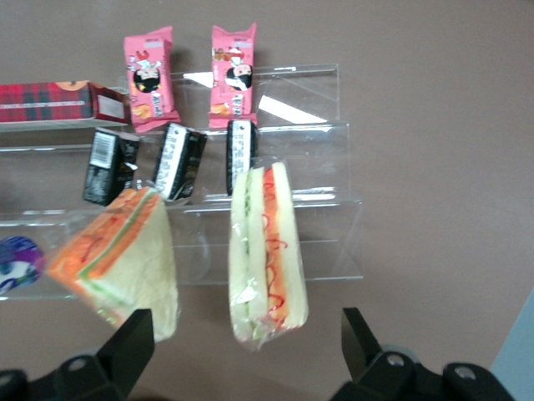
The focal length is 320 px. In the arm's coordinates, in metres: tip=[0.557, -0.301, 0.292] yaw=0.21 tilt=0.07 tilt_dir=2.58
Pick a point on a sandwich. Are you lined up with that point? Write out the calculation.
Sandwich: at (267, 251)
Where the gripper would land: (262, 268)
Offset right in the image ≈ 0.003 m
Offset up in the image ≈ 0.009 m
Image right, in the arm's axes = (cos(yaw), sin(yaw)) = (cos(0.21), sin(0.21)) = (0.978, 0.208)
Image up, in the arm's axes = (-sin(yaw), cos(yaw)) = (-0.208, 0.978)
Move = offset right * image right + offset up * image up = 0.003 * (0.978, 0.208) + 0.009 * (-0.208, 0.978) = (0.001, 0.009) m
Goal = tip + move = (0.557, -0.301) + (0.001, 0.009) = (0.558, -0.292) m
Length of the move = sqrt(0.001^2 + 0.009^2) = 0.009 m
Lined up (within 0.02 m)? 0.009 < 0.02, so yes
